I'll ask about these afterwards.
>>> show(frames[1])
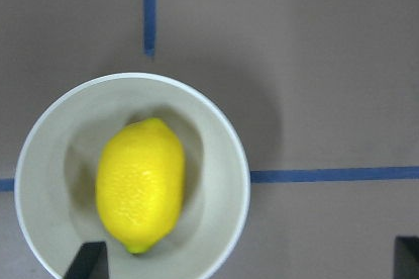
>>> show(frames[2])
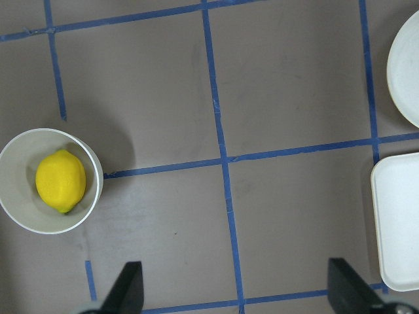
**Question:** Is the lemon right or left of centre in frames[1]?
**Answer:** Left.

